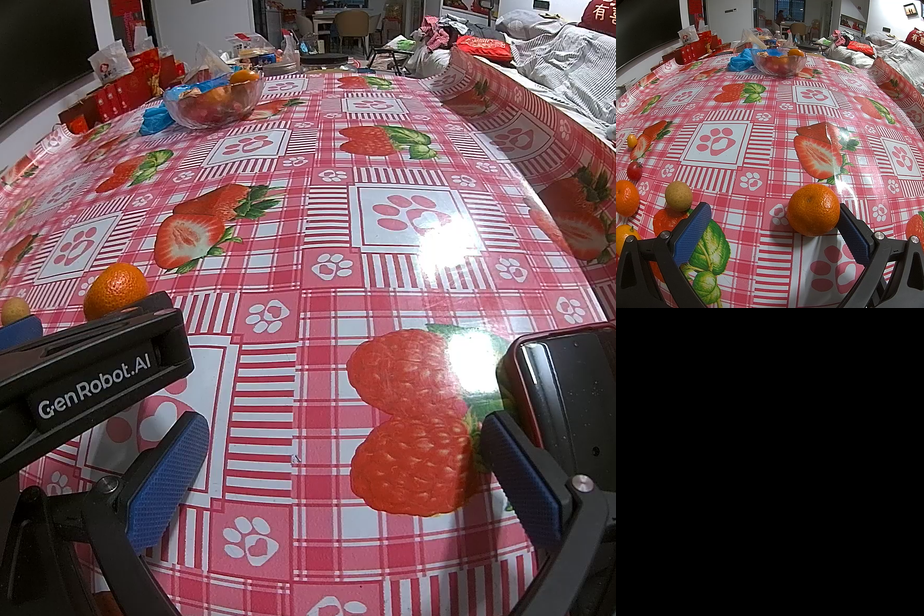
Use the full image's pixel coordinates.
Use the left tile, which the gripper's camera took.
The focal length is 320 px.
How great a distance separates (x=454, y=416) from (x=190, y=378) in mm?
94

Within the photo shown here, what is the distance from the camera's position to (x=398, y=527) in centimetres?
7.4

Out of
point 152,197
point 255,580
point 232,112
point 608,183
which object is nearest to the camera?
point 255,580

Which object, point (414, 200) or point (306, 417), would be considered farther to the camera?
point (414, 200)

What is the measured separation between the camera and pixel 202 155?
0.239 metres

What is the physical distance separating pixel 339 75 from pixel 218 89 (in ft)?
0.763

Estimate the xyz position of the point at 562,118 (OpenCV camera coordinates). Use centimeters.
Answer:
(17.8, -14.1, 14.7)

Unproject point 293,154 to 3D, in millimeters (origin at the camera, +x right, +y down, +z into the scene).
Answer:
(-13, -111, 216)

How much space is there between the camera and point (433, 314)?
4.64 inches

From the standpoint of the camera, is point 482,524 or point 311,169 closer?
point 482,524

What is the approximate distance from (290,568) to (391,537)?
3.1cm

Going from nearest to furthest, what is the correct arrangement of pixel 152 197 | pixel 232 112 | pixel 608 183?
pixel 608 183
pixel 152 197
pixel 232 112

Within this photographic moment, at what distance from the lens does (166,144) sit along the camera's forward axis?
280 mm

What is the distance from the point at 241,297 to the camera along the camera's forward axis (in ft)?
0.441

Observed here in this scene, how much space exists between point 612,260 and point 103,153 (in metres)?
0.503

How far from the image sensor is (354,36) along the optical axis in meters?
2.866

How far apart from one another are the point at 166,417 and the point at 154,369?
3.0cm

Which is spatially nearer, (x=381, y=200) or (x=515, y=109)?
(x=381, y=200)

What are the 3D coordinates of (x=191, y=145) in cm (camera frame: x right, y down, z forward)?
(-11.5, -15.3, 26.4)

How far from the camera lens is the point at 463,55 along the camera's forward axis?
282mm

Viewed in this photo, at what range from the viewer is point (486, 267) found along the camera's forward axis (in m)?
0.130

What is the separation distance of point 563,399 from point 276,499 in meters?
0.097

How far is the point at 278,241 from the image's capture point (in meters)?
0.155
